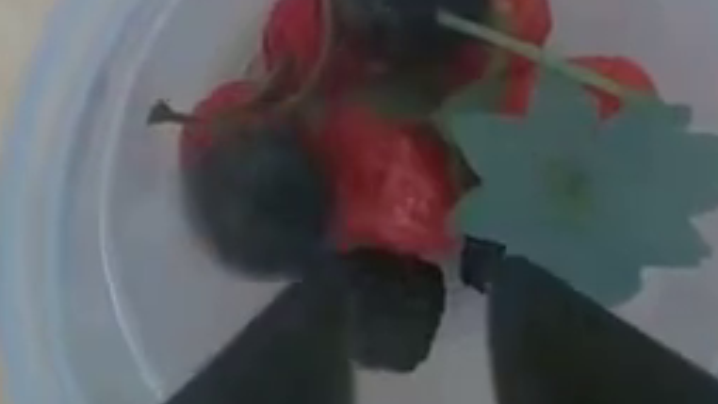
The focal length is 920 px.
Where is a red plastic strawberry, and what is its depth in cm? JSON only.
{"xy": [383, 153], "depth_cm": 13.1}
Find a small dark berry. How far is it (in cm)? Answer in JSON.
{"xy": [377, 317], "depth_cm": 13.8}
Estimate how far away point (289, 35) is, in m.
0.149
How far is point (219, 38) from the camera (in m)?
0.158
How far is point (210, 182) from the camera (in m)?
0.143
